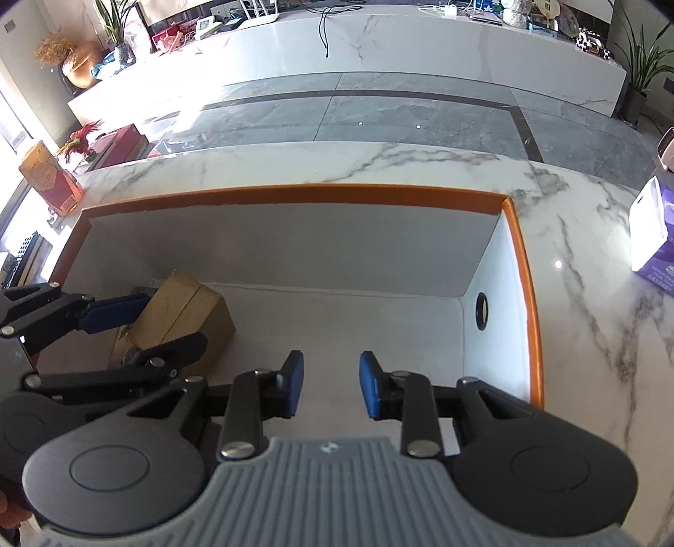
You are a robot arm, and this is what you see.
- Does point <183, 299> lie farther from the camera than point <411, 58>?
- no
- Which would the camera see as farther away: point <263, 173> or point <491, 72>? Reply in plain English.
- Of point <263, 173> and point <491, 72>, the one sitting further away is point <491, 72>.
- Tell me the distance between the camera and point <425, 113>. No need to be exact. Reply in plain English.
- The depth of point <425, 113> is 100 cm.
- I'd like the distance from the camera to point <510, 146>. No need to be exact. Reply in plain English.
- From where the picture was taken, point <510, 146> is about 87 cm away.
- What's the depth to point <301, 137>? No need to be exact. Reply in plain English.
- The scene depth at point <301, 137> is 102 cm.
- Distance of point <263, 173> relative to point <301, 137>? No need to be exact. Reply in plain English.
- Point <301, 137> and point <263, 173> are 78 cm apart.
